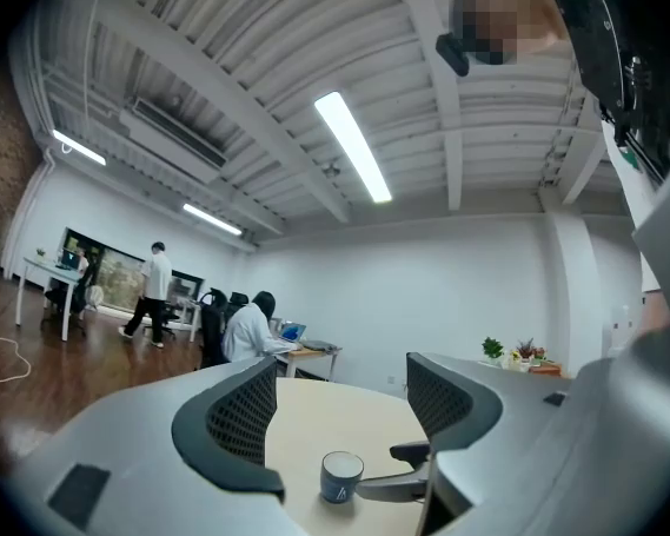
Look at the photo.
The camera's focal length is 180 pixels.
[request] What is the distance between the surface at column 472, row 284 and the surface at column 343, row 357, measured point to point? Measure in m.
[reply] 2.13 metres
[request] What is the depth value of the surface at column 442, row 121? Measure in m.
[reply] 1.12 metres
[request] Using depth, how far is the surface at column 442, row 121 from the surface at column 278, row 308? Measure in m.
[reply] 3.88 metres
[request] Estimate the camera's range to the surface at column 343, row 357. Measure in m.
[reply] 2.58 metres
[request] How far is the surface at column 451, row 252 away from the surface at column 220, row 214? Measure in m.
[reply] 5.13 metres
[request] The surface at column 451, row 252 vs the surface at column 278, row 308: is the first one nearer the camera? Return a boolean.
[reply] True
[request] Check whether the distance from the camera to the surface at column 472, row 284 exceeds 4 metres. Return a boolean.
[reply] False
